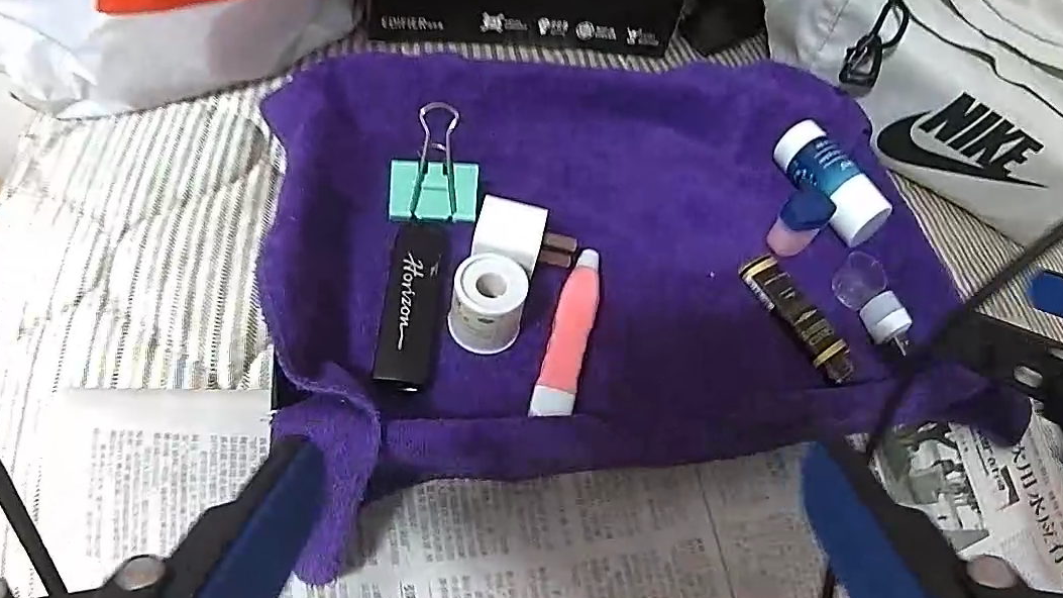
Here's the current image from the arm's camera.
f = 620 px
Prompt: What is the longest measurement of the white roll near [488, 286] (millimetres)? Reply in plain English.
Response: The overall length of the white roll near [488, 286] works out to 40 mm.

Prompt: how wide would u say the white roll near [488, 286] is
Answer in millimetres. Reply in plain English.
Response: The white roll near [488, 286] is roughly 27 mm across.

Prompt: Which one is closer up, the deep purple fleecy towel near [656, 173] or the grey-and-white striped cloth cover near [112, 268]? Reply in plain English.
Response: Looking at the deep purple fleecy towel near [656, 173] and the grey-and-white striped cloth cover near [112, 268], the camera sits closer to the grey-and-white striped cloth cover.

